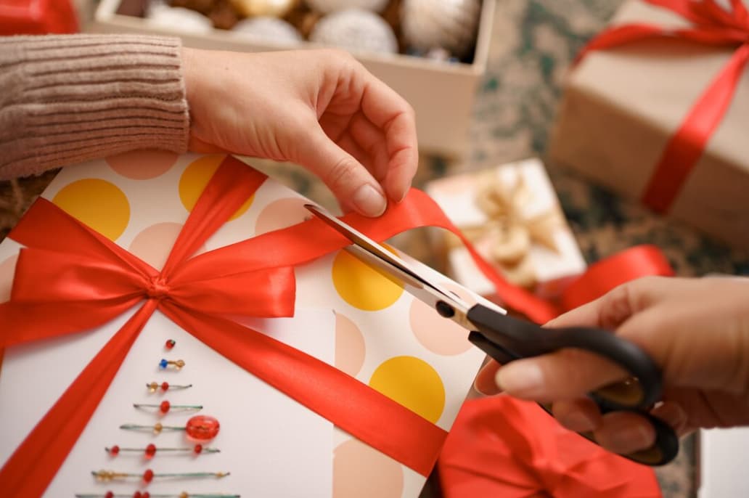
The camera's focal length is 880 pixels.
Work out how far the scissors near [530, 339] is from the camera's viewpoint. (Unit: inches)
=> about 14.8 in
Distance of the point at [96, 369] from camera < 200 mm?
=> no
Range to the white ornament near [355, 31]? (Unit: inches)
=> about 22.9 in
